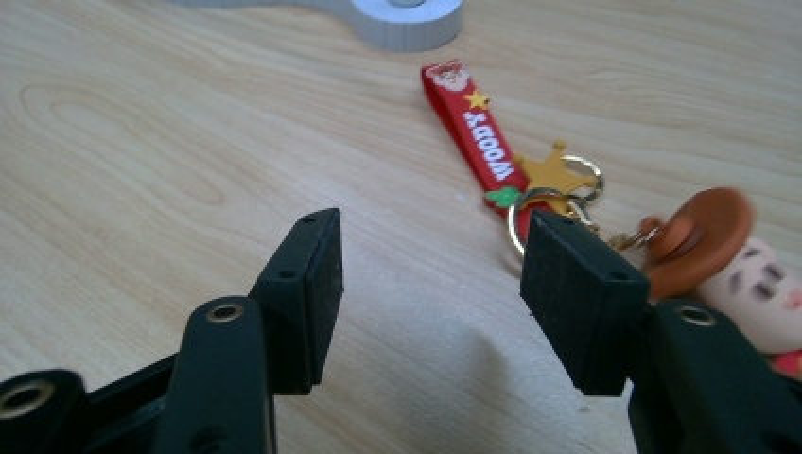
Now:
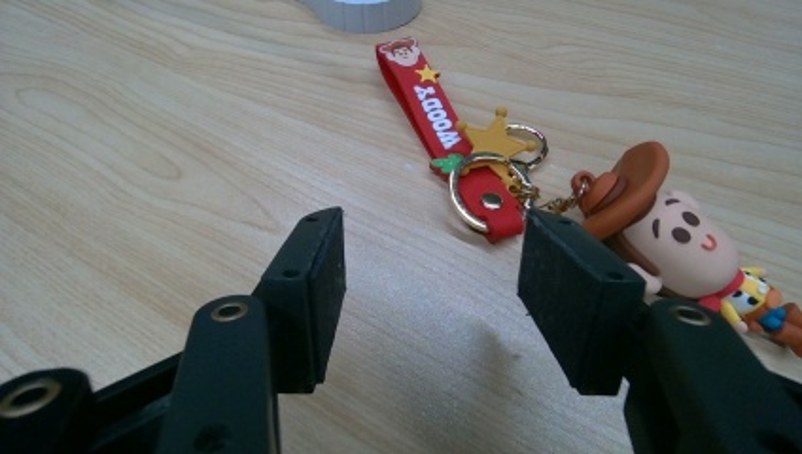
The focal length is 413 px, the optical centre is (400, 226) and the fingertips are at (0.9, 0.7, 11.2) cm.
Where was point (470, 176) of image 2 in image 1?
[526, 212]
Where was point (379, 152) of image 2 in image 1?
[428, 181]
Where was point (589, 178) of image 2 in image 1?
[660, 223]
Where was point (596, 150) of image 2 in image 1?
[652, 185]
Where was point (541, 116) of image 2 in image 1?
[592, 146]
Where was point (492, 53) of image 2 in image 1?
[537, 77]
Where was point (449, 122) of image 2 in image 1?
[501, 151]
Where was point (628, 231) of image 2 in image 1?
[704, 286]
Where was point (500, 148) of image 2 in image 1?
[558, 183]
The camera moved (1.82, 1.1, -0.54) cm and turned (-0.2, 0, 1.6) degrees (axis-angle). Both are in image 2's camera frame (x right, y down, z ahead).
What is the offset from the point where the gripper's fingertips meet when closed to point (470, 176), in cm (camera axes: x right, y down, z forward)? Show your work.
In image 1: (526, 212)
Lens distortion: small
Corrected for the turn = (526, 212) rotated by (0.2, 0, -1.6) degrees = (526, 207)
Shift in x = 526 - 470 = 56 px
Pixels from centre = 526 - 400 = 126 px
Depth = (focal length × move right - pixels from centre × move ahead) / shift = (413 × 1.82 - 126 × (-0.54)) / 56 = (751.66 - (-68.04)) / 56 = 819.7 / 56 = 14.6 cm
Right of the camera = (x - centre x) × depth / focal length = (470 - 400) × 14.6 / 413 = 2.5 cm
Down from the camera = (y - centre y) × depth / focal length = (176 - 226) × 14.6 / 413 = -1.8 cm
From the fingertips = (right, down, depth) - fingertips = (2.5, -1.8, 14.6) - (0.9, 0.7, 11.2) = (1.6, -2.5, 3.4) cm
Between the fingers? no
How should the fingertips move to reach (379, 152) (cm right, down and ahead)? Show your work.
In image 1: (428, 181)
Lens distortion: small
Corrected for the turn = (428, 181) rotated by (0.2, 0, -1.6) degrees = (427, 179)
Shift in x = 427 - 379 = 48 px
Pixels from centre = 427 - 400 = 27 px
Depth = (focal length × move right - pixels from centre × move ahead) / shift = (413 × 1.82 - 27 × (-0.54)) / 48 = (751.66 - (-14.58)) / 48 = 766.24 / 48 = 16.0 cm
Right of the camera = (x - centre x) × depth / focal length = (379 - 400) × 16.0 / 413 = -0.8 cm
Down from the camera = (y - centre y) × depth / focal length = (152 - 226) × 16.0 / 413 = -2.9 cm
From the fingertips = (right, down, depth) - fingertips = (-0.8, -2.9, 16.0) - (0.9, 0.7, 11.2) = (-1.7, -3.6, 4.8) cm
Between the fingers? no
